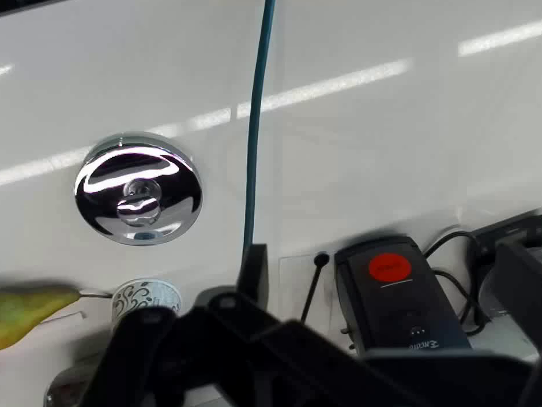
From the camera, how far is the spot at pixel (263, 190)? Tell me briefly. -> Around 19.9 inches.
From the camera, how far is the spot at pixel (325, 25)? Tell me briefly. -> Around 16.4 inches.
From the camera, how far is the chrome disc seen at (138, 190)? Tell me briefly. -> Around 18.1 inches.
From the camera, how far is the spot at pixel (235, 204)? Tell me briefly. -> Around 20.1 inches.
From the camera, how far is the spot at pixel (37, 73)? Tell me briefly. -> Around 15.8 inches.
From the camera, how far is the spot at pixel (227, 98)? Tell me briefly. -> Around 17.3 inches.
